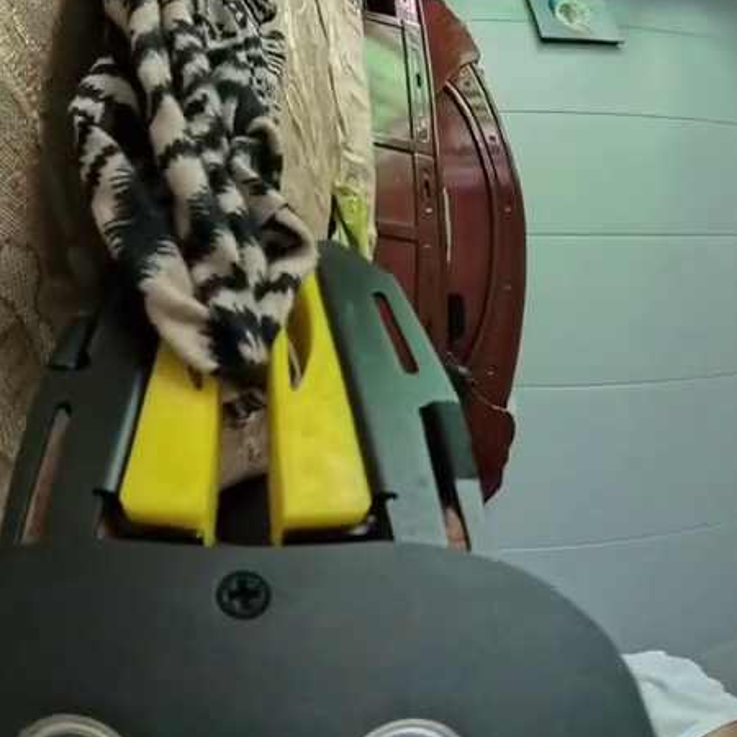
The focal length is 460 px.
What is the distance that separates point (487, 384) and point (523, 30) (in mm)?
1872

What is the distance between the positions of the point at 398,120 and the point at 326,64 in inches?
33.01

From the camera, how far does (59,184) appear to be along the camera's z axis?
0.161m

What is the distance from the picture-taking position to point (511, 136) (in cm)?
200.2

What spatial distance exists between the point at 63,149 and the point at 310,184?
0.822 meters

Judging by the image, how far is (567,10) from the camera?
6.645 feet

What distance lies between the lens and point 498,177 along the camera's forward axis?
1.927 metres

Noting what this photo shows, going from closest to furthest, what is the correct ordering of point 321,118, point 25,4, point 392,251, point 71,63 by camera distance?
point 25,4 → point 71,63 → point 321,118 → point 392,251

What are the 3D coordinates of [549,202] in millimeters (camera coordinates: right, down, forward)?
(844, -686, 1967)

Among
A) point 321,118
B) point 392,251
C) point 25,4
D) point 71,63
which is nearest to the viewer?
point 25,4

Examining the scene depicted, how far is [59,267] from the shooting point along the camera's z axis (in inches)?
6.85

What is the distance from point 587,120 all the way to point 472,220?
2.829 ft

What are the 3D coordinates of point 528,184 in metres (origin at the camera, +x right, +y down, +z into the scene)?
(0.760, -0.779, 1.980)

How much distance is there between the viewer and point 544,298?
1935 millimetres

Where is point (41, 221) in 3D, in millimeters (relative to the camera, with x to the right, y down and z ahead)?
(-137, -57, 156)

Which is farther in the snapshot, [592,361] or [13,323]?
[592,361]

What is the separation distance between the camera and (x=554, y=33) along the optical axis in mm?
2017

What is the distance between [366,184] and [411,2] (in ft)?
4.238

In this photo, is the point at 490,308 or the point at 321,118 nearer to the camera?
the point at 321,118

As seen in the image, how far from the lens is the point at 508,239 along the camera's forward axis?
191.0cm

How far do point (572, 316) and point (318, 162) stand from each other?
53.51 inches

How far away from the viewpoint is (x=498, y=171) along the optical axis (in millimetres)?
1931

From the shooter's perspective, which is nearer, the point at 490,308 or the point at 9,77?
the point at 9,77
